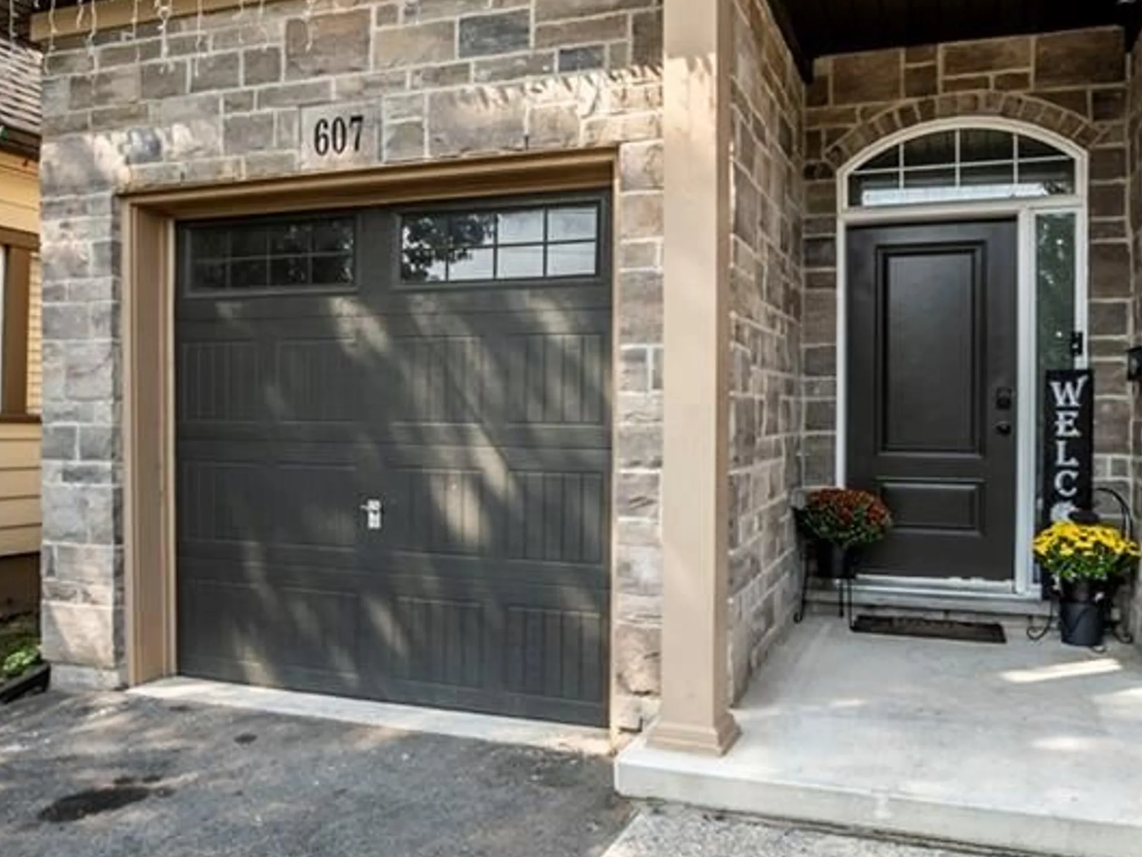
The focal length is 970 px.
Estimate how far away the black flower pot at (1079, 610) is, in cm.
451.2
